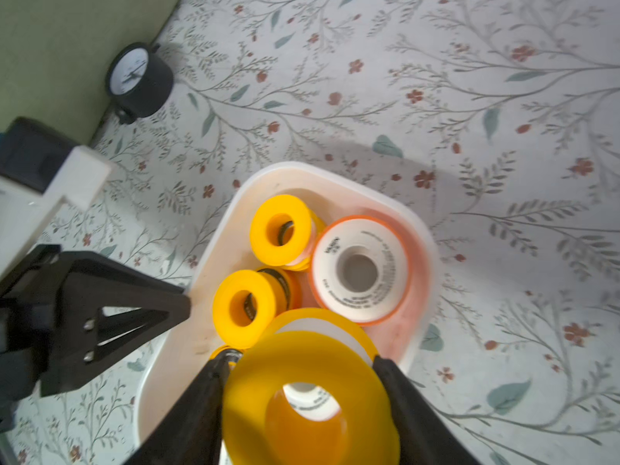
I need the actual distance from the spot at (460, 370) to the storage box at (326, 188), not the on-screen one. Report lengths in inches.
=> 6.4 in
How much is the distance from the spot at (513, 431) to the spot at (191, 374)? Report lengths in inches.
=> 10.2 in
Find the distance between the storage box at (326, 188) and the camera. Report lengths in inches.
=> 8.0 in
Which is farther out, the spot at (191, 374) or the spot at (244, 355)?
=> the spot at (191, 374)
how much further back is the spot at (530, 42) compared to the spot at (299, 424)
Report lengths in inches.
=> 5.4 in
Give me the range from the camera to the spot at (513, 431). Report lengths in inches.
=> 7.3 in
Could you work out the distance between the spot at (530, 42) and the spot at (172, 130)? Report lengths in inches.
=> 16.0 in
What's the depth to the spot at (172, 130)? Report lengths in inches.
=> 13.9 in
